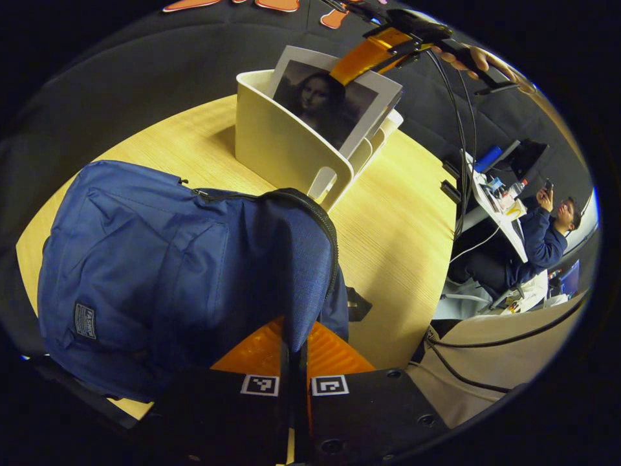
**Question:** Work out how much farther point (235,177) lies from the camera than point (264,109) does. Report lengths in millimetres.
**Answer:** 106

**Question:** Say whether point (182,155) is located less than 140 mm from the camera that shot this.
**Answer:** No.

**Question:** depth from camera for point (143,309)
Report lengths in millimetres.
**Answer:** 170

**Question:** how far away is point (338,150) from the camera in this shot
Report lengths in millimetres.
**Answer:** 260

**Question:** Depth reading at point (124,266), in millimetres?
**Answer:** 176

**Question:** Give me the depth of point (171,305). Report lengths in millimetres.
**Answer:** 184

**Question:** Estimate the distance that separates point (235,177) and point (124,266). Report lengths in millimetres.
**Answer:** 243

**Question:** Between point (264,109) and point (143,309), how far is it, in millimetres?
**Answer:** 330

